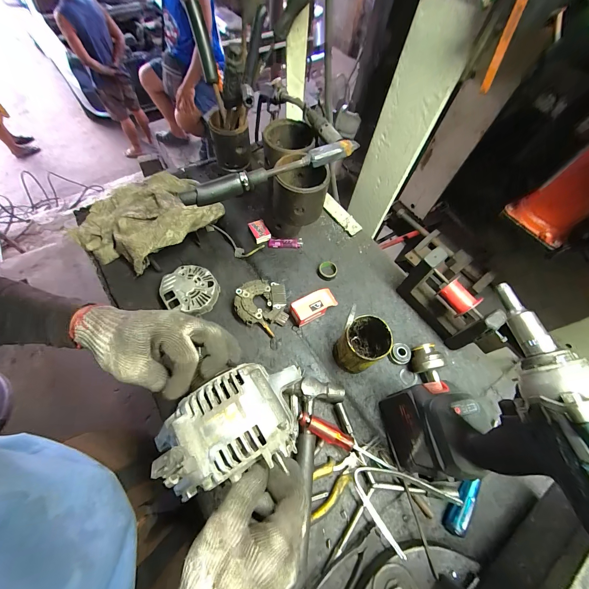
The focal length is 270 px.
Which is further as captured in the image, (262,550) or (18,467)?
(18,467)

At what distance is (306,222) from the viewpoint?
0.460 metres

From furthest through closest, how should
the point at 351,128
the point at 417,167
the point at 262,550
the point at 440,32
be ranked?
the point at 351,128
the point at 417,167
the point at 440,32
the point at 262,550

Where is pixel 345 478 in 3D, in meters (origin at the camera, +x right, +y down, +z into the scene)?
(0.081, 0.291, 0.421)

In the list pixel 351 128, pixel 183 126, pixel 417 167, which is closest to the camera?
pixel 417 167

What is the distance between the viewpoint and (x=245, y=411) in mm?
262

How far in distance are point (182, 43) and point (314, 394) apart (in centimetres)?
199.8

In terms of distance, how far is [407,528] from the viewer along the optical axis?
1.330 ft

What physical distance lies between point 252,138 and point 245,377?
2.967 ft

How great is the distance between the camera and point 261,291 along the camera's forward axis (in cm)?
54.3

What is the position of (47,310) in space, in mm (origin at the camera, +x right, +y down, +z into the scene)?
(-271, 18, 290)

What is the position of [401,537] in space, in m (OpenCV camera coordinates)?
(0.160, 0.366, 0.399)

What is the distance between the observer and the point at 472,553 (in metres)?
0.395

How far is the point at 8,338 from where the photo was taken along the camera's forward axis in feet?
0.958

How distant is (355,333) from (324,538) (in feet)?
1.044

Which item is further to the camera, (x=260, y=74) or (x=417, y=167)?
(x=417, y=167)

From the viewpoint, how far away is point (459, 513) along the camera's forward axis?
40.2 centimetres

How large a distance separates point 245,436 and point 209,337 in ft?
0.348

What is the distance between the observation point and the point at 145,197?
1.893 ft

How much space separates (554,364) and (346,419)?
1.021 ft

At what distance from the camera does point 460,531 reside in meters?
0.393

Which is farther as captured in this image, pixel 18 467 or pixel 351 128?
pixel 351 128

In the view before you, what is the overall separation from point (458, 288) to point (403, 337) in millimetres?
149
